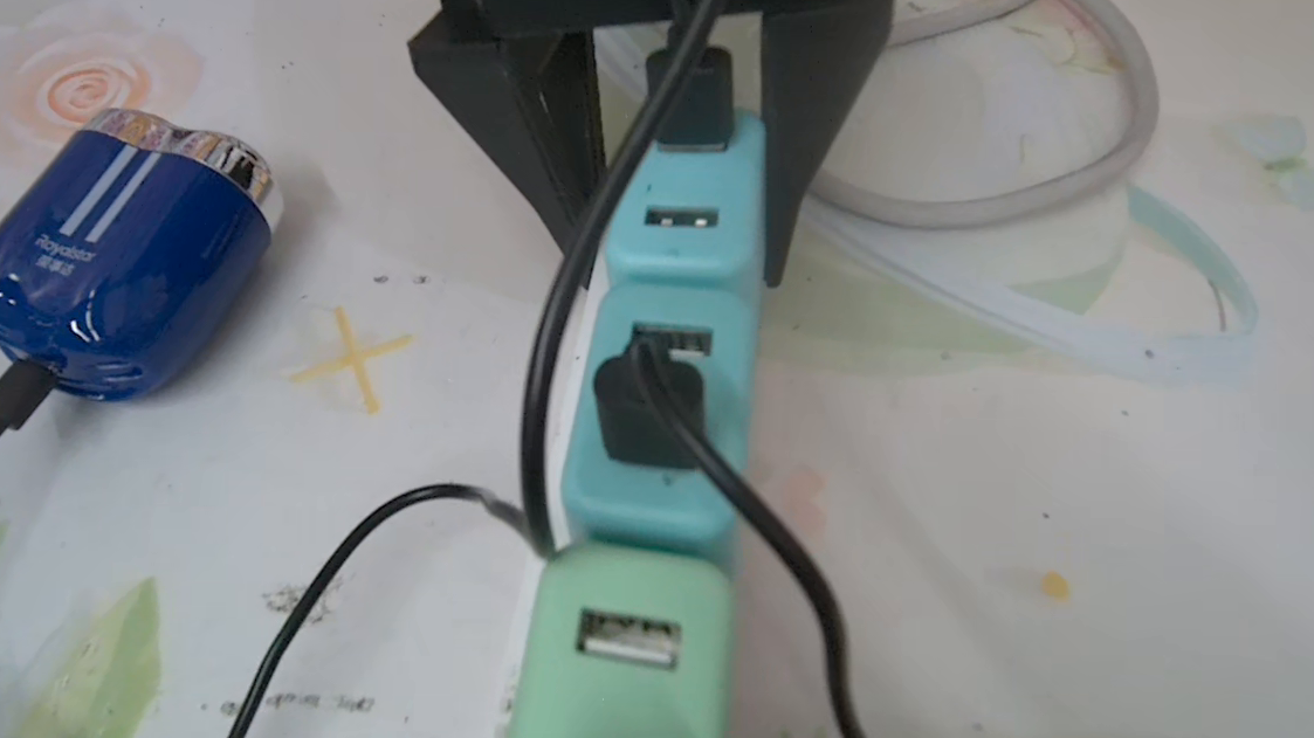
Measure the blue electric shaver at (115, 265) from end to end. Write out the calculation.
Real span ≈ 6.5 cm
Edge pixels: (44, 365), (213, 132)
Apparent span = √((213 - 44)² + (365 - 132)²) = 288 px
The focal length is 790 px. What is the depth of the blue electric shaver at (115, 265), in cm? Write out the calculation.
Depth = focal length × real span / apparent span = 790 × 6.5 / 288 = 17.8 cm
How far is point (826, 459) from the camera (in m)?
0.195
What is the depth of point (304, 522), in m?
0.180
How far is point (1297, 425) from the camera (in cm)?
20.7
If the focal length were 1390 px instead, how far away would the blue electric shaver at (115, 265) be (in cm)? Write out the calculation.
Depth = focal length × real span / apparent span = 1390 × 6.5 / 288 = 31.4 cm
